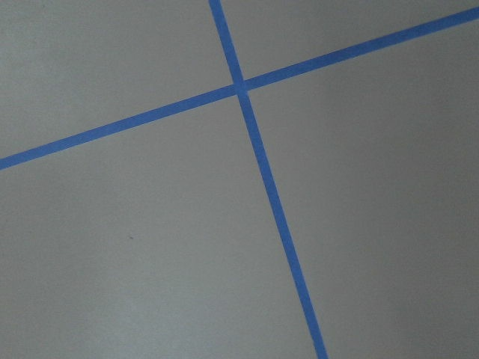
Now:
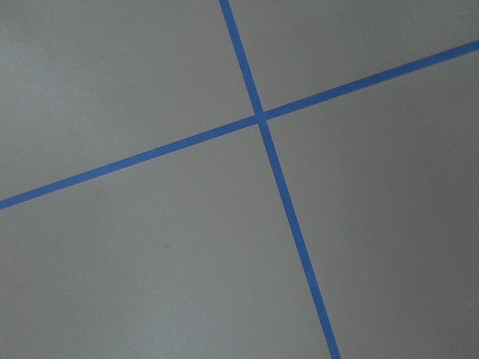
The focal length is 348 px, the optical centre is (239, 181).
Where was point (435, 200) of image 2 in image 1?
[439, 185]
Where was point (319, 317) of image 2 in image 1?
[305, 316]
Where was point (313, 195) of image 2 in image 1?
[301, 180]
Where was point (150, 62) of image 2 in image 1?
[108, 18]
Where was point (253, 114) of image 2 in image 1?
[231, 83]
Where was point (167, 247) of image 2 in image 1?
[132, 238]
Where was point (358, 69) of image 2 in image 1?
[356, 31]
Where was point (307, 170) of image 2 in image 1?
[294, 150]
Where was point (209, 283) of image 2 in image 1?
[180, 279]
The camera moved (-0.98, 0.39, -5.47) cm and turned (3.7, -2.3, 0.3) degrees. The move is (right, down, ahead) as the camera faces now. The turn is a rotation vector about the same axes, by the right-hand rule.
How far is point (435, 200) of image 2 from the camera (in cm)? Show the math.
Same point in image 1: (439, 185)
Lens distortion: small
Without the rotation = (439, 185) rotated by (-3.7, 2.3, -0.3) degrees = (459, 207)
Disparity in x = 459 − 435 = 24 px
Pixels from centre = 459 − 239 = 220 px
Depth = (focal length × move right − pixels from centre × move ahead) ÷ disparity = (348 × (-0.98) − 220 × (-5.47)) ÷ 24 = (-341.04 − (-1203.4)) ÷ 24 = 862.36 ÷ 24 = 35.9 cm
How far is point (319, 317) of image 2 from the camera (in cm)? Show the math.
Same point in image 1: (305, 316)
Lens distortion: small
Without the rotation = (305, 316) rotated by (-3.7, 2.3, -0.3) degrees = (322, 343)
Disparity in y = 343 − 317 = 26 px
Pixels from centre = 343 − 181 = 162 px
Depth = (focal length × move down − pixels from centre × move ahead) ÷ disparity = (348 × 0.39 − 162 × (-5.47)) ÷ 26 = (135.72 − (-886.14)) ÷ 26 = 1021.86 ÷ 26 = 39.3 cm
